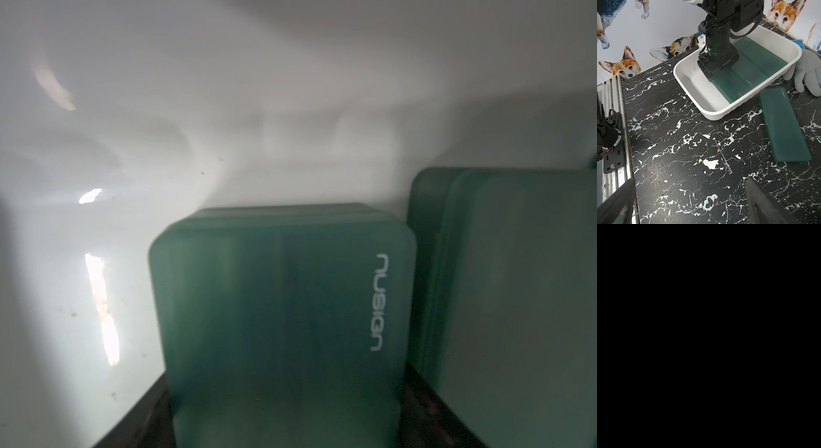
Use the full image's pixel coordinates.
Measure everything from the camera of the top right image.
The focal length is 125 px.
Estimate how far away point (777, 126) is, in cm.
32.7
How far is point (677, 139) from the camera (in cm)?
39.3
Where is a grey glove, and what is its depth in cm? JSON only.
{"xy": [810, 75], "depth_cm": 37.2}
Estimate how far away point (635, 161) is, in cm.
38.9
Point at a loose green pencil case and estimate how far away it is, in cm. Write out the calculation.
Location: (784, 126)
Edge pixels: (767, 132), (797, 120)
Size in the image = √((797 - 767)² + (132 - 120)²) = 32 px
Physical size ≈ 7.9 cm
Distance = focal length × physical size / size in the image = 125 × 7.9 / 32 = 30.9 cm
